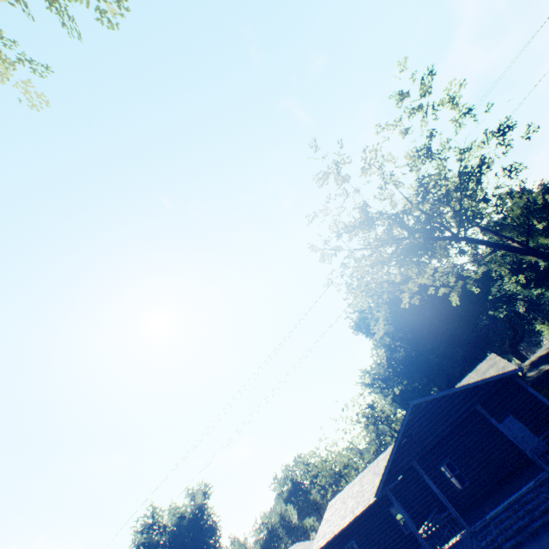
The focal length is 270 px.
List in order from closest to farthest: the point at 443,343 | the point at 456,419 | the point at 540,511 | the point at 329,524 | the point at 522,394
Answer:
1. the point at 540,511
2. the point at 456,419
3. the point at 522,394
4. the point at 329,524
5. the point at 443,343

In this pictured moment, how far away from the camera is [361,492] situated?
904 inches

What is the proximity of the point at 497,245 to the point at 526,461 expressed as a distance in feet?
44.0

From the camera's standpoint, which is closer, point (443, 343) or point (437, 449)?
point (437, 449)

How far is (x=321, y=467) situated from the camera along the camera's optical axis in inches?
2633

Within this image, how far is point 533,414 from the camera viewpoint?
17266 mm

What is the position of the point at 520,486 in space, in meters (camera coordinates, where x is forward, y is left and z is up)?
(14.24, -12.75, -11.02)

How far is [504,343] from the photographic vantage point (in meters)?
68.9

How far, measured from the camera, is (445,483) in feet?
62.0

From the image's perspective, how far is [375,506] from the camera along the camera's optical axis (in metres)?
21.0

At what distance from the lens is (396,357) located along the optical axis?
38.9 metres

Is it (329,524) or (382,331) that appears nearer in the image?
(329,524)

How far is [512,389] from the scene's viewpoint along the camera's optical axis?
717 inches

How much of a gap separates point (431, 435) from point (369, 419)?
53802mm

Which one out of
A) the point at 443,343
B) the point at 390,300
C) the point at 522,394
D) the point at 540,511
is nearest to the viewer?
the point at 540,511

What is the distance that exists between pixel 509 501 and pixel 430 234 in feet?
48.3

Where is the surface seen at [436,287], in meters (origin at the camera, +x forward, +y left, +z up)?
(39.41, -23.21, -1.91)

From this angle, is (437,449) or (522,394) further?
(437,449)

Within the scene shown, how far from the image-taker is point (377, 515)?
2083 centimetres

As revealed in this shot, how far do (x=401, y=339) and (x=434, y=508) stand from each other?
2088 cm

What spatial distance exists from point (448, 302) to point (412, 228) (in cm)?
3009

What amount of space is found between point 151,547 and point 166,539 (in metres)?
3.49

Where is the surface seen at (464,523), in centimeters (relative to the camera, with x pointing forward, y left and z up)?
(1424, -986, -1293)
